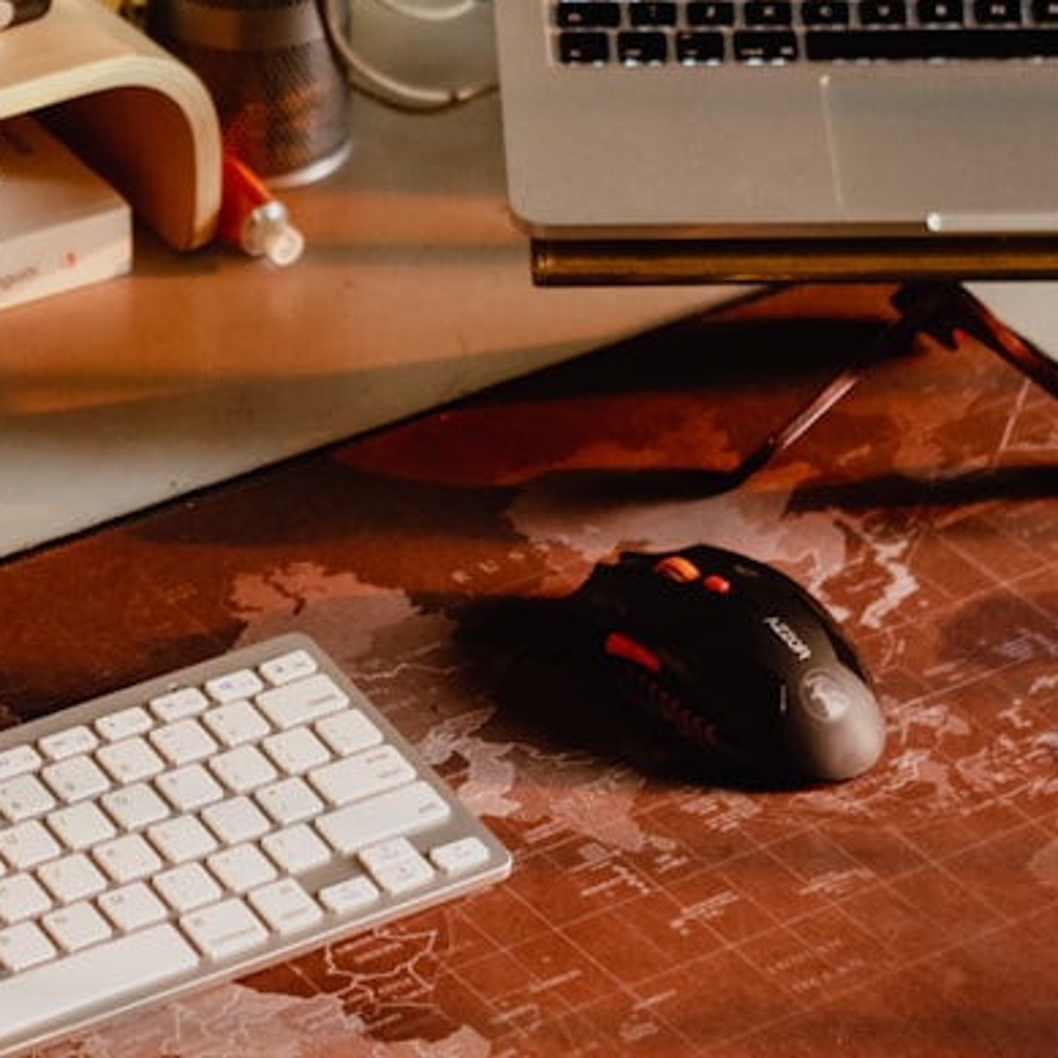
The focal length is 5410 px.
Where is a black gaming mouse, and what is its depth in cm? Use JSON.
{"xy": [735, 662], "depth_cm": 154.5}
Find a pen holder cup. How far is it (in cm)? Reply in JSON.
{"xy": [251, 50], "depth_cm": 180.3}
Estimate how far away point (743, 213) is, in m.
1.677
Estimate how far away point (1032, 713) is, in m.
1.570
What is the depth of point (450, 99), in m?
1.859
